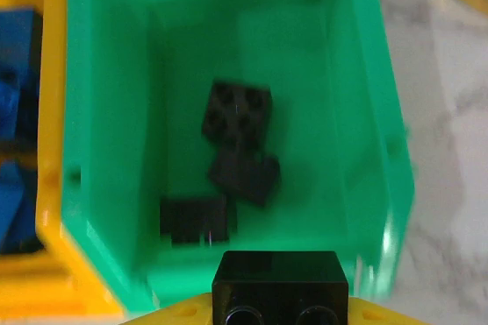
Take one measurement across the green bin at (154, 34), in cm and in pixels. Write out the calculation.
Actual size ~ 12.0 cm
Opposite edges: (64, 140), (405, 140)
Size in the image = 405 - 64 = 341 px
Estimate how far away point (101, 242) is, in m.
0.127
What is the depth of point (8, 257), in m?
0.166
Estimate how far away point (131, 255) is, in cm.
14.7
